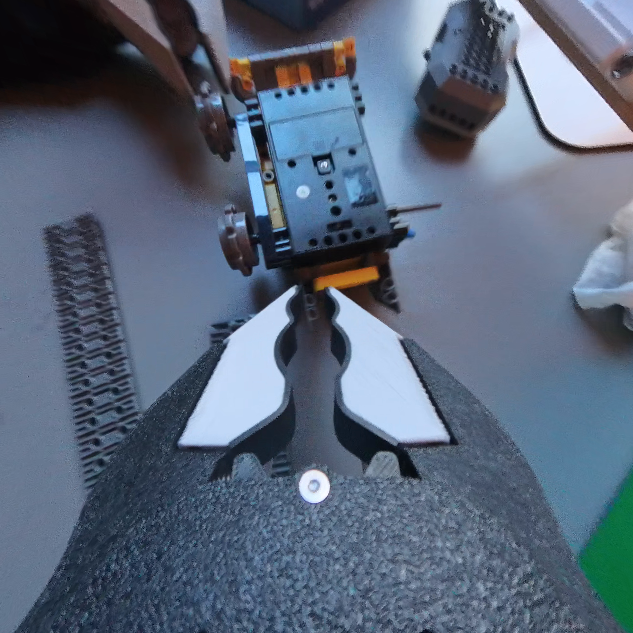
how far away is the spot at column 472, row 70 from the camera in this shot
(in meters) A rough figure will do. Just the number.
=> 0.19
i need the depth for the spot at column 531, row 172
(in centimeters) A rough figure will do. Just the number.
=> 21
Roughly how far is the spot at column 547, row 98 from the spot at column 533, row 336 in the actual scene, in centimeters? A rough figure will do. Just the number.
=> 21
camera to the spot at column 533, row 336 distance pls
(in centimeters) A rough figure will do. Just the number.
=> 18
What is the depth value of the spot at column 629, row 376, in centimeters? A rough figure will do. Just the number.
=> 17
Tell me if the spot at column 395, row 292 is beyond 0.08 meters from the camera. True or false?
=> True.
